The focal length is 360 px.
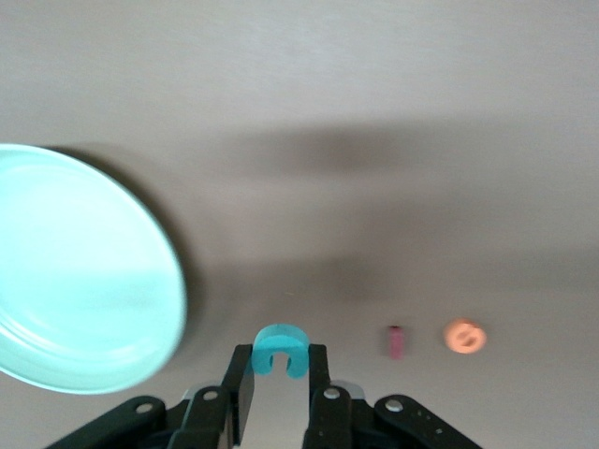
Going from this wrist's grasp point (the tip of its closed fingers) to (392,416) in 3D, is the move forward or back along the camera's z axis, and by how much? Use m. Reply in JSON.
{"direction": "back", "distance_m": 0.061}

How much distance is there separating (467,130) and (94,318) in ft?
1.007

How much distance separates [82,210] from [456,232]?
0.263 meters

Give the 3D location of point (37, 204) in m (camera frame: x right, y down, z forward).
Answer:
(-0.190, -0.017, 0.259)

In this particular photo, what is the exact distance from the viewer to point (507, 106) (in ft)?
0.717

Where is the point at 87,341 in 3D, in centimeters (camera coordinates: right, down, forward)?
(-17.6, 9.3, 29.5)

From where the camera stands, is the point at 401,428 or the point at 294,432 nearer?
the point at 401,428

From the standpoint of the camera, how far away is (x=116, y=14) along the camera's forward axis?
217 mm

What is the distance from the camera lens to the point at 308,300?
0.900ft

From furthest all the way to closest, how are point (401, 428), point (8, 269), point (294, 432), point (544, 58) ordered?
point (294, 432)
point (8, 269)
point (544, 58)
point (401, 428)

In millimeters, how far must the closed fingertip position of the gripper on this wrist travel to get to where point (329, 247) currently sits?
110

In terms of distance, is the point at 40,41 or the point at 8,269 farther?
the point at 8,269

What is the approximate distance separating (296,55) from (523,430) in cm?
34.3

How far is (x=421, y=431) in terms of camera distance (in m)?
0.097

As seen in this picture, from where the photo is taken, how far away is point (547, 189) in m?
0.234

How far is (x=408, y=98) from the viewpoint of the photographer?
221 mm

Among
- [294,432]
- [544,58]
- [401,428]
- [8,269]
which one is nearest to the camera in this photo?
[401,428]

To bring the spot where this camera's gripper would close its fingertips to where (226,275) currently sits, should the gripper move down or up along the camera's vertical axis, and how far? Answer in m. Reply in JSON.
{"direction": "up", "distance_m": 0.027}

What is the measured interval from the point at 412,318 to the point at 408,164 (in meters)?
0.117

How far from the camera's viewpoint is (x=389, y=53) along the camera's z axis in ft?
0.701

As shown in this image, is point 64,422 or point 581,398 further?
point 64,422

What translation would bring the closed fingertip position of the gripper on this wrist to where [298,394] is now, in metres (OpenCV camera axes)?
(0.007, 0.078, 0.141)

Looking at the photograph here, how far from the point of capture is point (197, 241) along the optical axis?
264mm

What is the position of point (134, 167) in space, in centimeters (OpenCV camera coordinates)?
(-11.6, -4.2, 24.9)

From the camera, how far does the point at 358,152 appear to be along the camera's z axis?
0.235 meters

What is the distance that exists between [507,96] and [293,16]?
13.7 centimetres

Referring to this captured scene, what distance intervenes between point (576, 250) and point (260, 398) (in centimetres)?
26.6
